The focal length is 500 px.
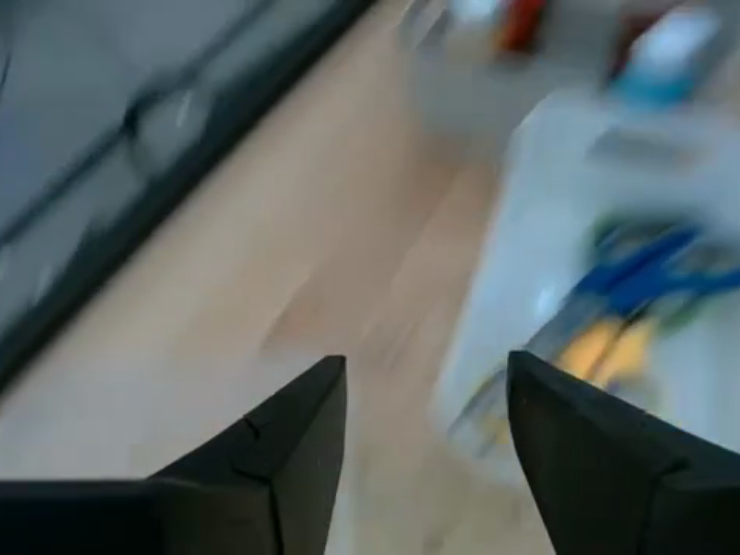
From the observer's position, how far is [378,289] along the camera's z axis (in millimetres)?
306

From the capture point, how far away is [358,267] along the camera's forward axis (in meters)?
0.315

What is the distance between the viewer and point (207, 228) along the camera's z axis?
0.339 meters

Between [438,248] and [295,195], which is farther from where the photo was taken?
[295,195]

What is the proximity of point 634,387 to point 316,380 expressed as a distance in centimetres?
17.7

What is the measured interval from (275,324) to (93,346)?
0.366ft

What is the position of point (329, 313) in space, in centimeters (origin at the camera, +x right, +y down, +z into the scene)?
(-2.4, 2.2, 30.0)

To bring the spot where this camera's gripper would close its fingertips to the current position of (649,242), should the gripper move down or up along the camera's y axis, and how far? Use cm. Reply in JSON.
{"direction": "up", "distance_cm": 3.9}

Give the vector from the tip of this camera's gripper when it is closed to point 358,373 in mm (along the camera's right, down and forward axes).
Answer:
(-18, 34, 172)

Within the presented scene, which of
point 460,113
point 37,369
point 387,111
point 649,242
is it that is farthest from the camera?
point 387,111

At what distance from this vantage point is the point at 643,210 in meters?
0.289

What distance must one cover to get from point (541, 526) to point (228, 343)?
19.4 centimetres

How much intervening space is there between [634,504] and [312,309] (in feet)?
0.825

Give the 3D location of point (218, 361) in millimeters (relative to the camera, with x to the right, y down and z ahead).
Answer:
(-88, 49, 291)

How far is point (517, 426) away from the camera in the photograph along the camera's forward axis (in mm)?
97

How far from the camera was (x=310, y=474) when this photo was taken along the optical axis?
2.88 inches

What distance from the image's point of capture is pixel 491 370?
234mm

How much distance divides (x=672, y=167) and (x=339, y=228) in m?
0.199

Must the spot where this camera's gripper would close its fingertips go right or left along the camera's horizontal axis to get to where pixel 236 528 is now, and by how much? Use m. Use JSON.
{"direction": "left", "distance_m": 0.024}

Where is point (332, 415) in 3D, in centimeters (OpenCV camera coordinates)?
(-0.7, 2.4, 8.6)

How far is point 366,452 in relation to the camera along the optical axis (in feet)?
0.851

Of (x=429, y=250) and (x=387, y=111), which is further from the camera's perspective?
(x=387, y=111)

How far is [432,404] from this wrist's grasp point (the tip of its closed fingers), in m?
0.168

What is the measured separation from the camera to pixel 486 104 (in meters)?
0.319

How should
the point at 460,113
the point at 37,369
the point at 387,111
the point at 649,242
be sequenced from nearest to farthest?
the point at 649,242
the point at 37,369
the point at 460,113
the point at 387,111

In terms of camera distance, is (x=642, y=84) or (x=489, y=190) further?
(x=489, y=190)

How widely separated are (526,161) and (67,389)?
28.5 centimetres
